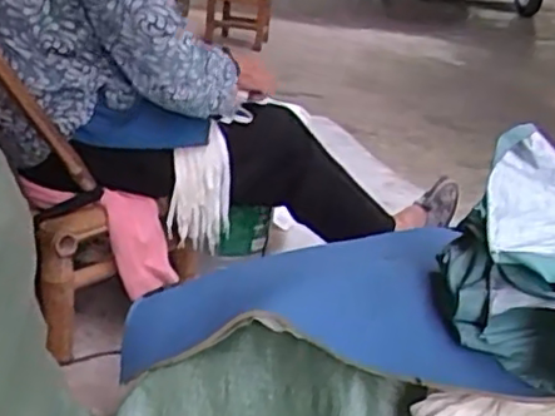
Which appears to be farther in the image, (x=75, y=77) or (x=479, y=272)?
(x=75, y=77)

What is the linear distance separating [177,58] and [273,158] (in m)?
0.494

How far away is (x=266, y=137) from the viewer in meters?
1.529

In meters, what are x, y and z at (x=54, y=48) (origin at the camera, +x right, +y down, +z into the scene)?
(-0.316, -0.227, 1.124)

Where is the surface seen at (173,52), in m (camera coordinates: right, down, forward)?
(-0.143, -0.215, 1.085)

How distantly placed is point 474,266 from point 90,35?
2.064 ft

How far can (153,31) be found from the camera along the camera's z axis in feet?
3.513

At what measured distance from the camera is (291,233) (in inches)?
64.59

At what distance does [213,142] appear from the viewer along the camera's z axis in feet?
4.189

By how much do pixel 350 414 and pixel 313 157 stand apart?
0.812m

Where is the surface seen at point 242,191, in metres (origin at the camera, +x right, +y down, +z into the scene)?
(-0.073, -0.035, 1.628)

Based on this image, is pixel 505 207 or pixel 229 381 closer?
pixel 505 207

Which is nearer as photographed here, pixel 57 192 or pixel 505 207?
pixel 505 207

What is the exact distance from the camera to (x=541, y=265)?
29.11 inches

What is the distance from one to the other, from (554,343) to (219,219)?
708 millimetres

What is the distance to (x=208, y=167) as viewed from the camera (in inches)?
50.13

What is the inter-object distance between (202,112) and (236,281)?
301 mm

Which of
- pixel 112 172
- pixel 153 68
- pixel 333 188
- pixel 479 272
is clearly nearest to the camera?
pixel 479 272

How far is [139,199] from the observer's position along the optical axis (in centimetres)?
124.2

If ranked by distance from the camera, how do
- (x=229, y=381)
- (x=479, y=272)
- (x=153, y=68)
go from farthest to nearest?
(x=153, y=68)
(x=229, y=381)
(x=479, y=272)

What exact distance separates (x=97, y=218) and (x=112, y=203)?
32 millimetres

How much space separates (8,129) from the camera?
1.162 m

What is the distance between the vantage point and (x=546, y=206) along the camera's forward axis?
0.815m
